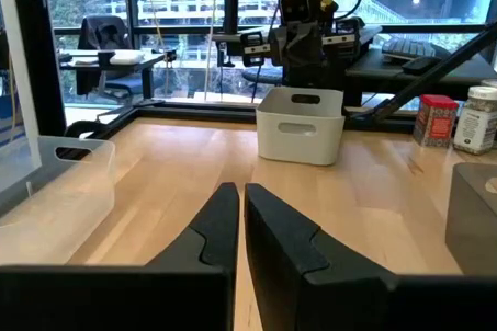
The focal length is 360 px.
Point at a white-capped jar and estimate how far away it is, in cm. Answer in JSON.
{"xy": [476, 127], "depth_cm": 56.8}
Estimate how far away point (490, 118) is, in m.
0.559
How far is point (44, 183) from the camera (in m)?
0.493
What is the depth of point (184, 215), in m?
0.428
